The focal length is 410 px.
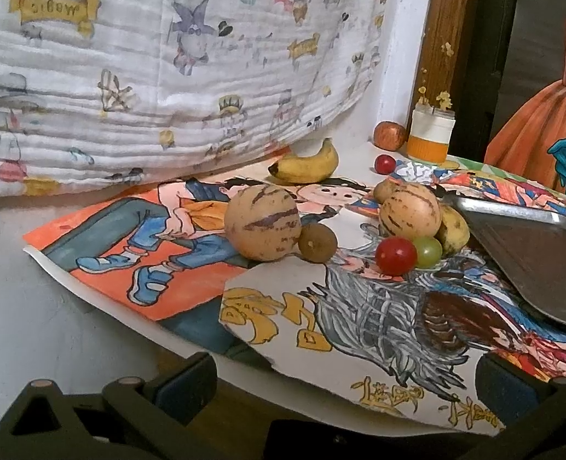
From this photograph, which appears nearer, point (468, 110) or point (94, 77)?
point (94, 77)

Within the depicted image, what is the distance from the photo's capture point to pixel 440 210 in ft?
1.078

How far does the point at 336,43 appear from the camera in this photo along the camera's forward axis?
1.818 feet

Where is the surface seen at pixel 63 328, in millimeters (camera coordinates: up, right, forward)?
(-68, -165, 263)

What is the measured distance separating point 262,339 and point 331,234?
0.397 ft

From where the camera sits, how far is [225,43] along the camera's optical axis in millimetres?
338

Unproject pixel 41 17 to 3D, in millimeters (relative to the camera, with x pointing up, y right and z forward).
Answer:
(131, -154, 193)

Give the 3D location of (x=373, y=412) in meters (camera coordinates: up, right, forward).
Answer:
(-0.074, 0.035, 0.151)

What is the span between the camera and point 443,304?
0.236m

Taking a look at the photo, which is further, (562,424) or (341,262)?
(341,262)

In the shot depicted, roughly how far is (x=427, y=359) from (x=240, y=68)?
0.307 metres

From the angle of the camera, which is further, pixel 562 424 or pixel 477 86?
pixel 477 86

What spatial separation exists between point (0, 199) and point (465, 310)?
31.5cm

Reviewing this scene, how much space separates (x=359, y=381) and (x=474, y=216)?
37.0 cm

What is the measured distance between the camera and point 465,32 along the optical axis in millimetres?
762

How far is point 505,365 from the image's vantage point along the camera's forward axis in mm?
107

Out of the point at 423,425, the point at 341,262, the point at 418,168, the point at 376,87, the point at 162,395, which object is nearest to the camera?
the point at 162,395

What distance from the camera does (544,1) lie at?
746mm

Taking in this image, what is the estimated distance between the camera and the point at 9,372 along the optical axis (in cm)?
23.6

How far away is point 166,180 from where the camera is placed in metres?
0.363

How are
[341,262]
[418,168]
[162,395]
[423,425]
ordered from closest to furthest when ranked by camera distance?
[162,395] < [423,425] < [341,262] < [418,168]

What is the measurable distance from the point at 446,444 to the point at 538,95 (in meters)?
0.998

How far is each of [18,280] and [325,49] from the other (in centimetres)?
44.1
